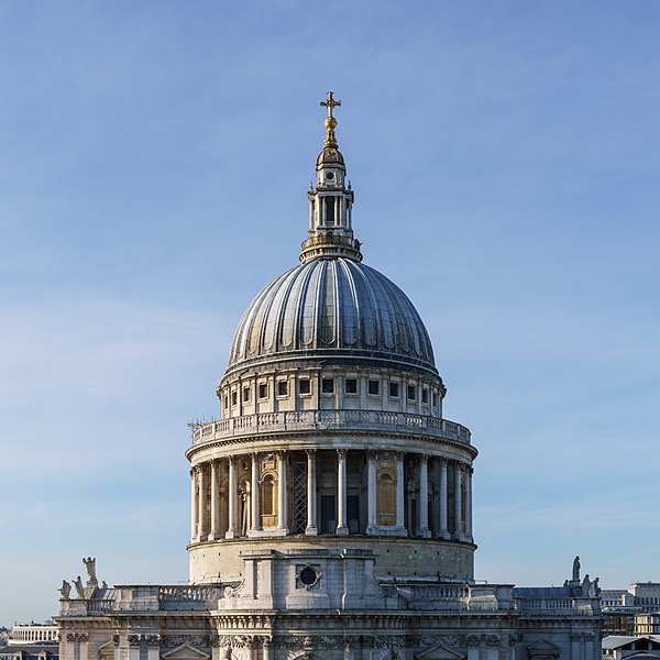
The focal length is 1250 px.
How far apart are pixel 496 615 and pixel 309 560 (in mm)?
12830

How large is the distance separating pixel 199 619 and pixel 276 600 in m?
8.11

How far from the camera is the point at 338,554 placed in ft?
242

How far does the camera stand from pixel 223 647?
77312mm

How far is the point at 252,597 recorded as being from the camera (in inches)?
2913

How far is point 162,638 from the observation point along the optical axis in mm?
79438

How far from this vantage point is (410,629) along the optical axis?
77375 millimetres

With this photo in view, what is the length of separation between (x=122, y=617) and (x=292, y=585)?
42.2 ft

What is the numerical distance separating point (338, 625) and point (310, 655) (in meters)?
2.33

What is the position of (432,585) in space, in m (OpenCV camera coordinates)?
(6.56, 16.32, 79.50)

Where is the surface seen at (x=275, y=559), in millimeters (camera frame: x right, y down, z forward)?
(-3228, 13597, 73875)

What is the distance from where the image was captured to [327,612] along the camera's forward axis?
72.7 meters

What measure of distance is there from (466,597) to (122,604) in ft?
72.1

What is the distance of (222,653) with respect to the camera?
7731cm

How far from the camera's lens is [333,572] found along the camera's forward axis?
73688 millimetres

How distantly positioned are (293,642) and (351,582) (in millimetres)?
4877

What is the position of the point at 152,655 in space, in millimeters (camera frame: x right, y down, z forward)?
(-11325, 20722, 79438)

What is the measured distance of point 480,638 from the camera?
255ft
